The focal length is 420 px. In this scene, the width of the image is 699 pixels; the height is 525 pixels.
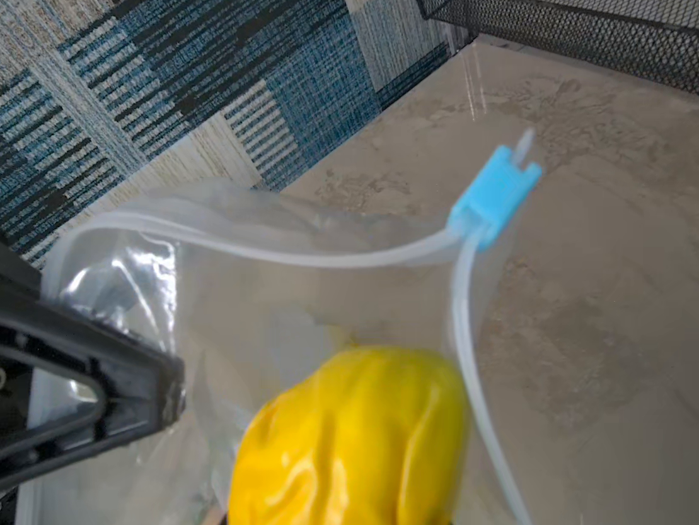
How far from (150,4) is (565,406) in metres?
0.534

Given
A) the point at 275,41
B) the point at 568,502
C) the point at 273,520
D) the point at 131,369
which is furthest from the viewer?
the point at 275,41

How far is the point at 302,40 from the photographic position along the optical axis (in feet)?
1.837

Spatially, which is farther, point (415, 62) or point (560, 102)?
point (415, 62)

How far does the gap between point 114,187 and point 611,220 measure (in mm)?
542

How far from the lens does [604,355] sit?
0.961ft

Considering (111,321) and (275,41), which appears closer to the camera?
(111,321)

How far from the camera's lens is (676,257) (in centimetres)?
31.5

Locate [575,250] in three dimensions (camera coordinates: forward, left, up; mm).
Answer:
(349, -180, 8)

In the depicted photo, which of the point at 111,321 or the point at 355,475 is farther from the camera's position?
the point at 111,321

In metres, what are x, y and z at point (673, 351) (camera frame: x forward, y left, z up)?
(0.279, -0.206, -0.054)

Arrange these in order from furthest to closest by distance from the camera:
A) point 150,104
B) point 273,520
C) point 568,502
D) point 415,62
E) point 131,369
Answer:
point 415,62 > point 150,104 > point 568,502 > point 131,369 > point 273,520

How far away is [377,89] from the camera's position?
0.650 meters

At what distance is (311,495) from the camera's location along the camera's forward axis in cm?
6.1

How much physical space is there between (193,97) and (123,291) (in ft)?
1.625

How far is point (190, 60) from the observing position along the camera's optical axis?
0.508m

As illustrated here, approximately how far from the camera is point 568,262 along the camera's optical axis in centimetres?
34.5

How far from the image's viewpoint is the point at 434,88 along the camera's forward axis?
0.575 meters

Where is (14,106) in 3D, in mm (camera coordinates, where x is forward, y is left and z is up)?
(448, 361, 156)

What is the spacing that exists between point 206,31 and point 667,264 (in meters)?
0.507

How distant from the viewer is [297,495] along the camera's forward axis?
0.201 feet

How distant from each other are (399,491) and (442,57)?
0.715m

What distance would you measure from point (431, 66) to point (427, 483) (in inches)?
27.56
